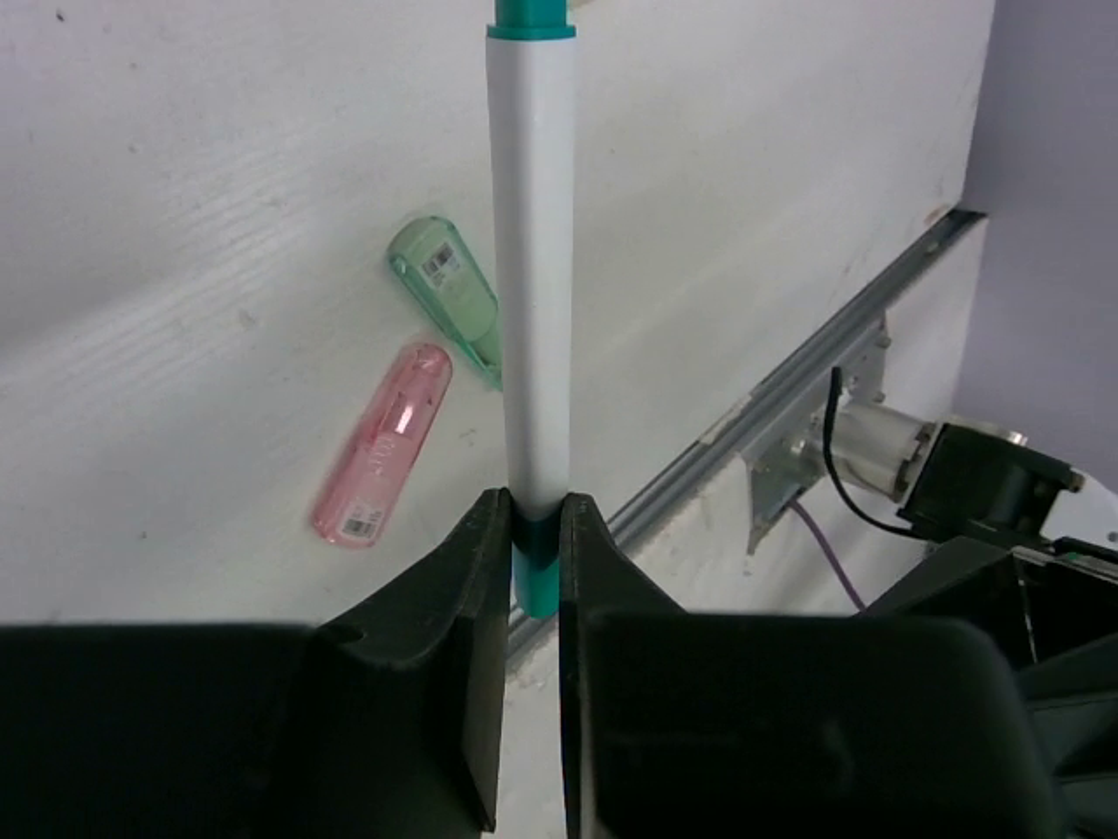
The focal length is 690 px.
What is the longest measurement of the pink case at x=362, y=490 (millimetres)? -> Tip to tip, the pink case at x=362, y=490 measures about 84mm.
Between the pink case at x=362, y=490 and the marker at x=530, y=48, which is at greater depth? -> As for the pink case at x=362, y=490 and the marker at x=530, y=48, the farther away is the pink case.
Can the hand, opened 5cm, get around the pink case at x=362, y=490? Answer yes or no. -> Yes.
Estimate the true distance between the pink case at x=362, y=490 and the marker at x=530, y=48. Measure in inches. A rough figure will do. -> The direct distance between the pink case at x=362, y=490 and the marker at x=530, y=48 works out to 8in.
